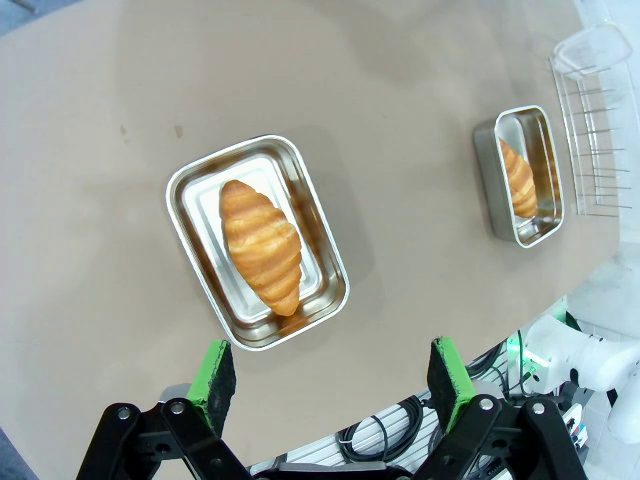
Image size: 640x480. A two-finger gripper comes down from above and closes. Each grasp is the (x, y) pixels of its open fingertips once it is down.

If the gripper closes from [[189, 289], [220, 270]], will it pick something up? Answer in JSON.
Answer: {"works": true}

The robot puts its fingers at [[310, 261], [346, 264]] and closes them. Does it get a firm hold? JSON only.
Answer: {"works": true}

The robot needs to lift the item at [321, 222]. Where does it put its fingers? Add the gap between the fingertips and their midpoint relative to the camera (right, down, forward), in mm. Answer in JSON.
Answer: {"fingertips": [[219, 264], [305, 272]], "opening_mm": 89, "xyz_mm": [-57, 24, 361]}

